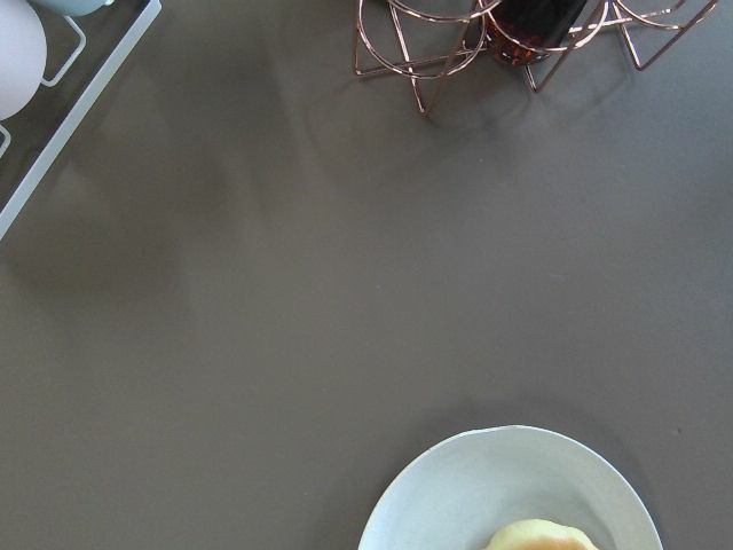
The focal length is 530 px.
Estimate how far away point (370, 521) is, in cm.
33.1
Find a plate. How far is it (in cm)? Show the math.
Location: (482, 480)
Opposite edges: (387, 488), (632, 488)
Size in the image = 632 − 387 = 245 px
Physical size ≈ 16.2 cm
Depth = focal length × physical size / size in the image = 530 × 16.2 / 245 = 35.0 cm
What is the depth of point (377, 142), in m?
0.388
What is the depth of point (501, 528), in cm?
35.0
